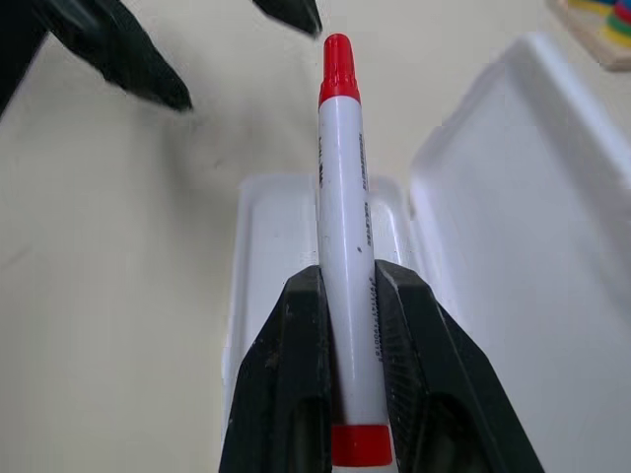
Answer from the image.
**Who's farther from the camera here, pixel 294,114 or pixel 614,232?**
Pixel 294,114

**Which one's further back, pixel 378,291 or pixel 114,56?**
Pixel 114,56

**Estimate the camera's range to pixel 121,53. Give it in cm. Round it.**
About 12 centimeters

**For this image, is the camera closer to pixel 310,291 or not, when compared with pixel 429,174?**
Yes

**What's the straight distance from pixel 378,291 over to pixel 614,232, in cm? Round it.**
About 6 centimeters

